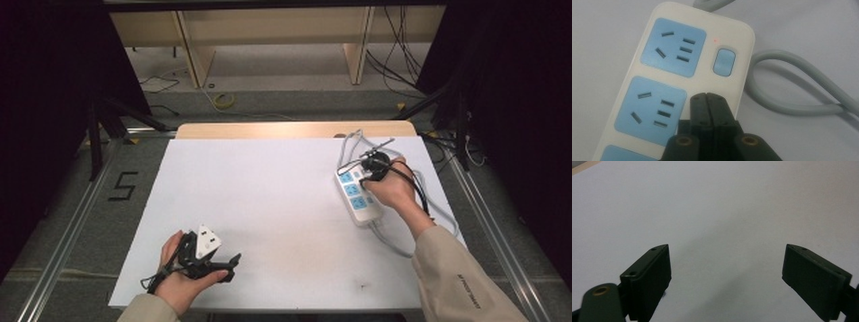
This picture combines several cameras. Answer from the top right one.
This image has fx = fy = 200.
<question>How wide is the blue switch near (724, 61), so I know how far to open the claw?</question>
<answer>1.2 cm</answer>
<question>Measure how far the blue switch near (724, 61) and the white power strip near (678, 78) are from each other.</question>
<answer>3.1 cm</answer>
